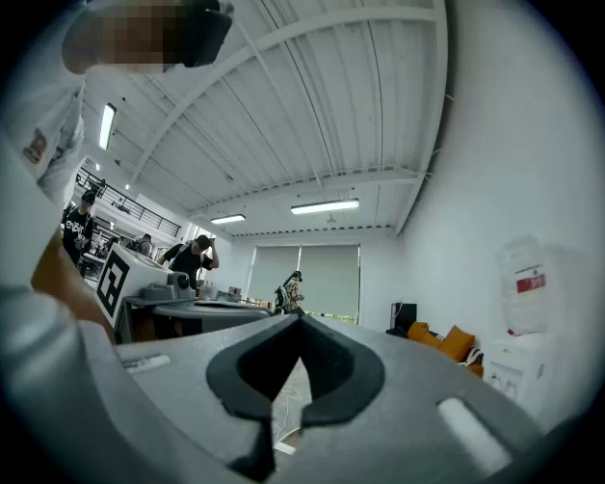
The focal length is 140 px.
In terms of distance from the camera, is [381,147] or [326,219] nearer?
[381,147]

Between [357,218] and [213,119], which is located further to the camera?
[357,218]

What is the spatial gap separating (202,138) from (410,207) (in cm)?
379.2

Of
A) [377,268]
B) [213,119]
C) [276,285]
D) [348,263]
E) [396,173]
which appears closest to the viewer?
[213,119]

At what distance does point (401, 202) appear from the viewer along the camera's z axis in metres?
2.656

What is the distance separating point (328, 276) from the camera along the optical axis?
397.2 cm

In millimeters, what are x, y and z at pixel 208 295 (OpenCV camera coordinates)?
(-3423, 1958, 4602)

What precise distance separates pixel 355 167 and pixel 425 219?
1.473 meters

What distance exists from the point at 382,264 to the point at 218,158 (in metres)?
4.239

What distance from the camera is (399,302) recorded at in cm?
248.0

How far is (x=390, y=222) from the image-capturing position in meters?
3.427

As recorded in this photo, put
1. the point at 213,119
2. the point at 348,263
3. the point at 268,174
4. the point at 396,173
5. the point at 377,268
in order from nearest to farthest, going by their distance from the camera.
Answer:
1. the point at 213,119
2. the point at 396,173
3. the point at 268,174
4. the point at 377,268
5. the point at 348,263

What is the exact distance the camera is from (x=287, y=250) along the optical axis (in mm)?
4675

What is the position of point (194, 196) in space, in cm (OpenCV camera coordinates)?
(-275.5, -116.5, 310.9)

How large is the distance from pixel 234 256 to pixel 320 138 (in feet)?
15.941

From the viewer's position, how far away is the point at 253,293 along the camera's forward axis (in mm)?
4488

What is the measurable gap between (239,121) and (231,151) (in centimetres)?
56.8

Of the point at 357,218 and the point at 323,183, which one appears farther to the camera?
the point at 357,218

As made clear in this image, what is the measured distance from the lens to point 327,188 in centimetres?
234.7

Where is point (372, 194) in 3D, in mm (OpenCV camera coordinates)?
(1342, -916, 2572)

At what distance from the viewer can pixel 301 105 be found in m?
1.292

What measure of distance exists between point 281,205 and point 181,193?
265.8 cm

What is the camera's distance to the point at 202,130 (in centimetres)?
153.8
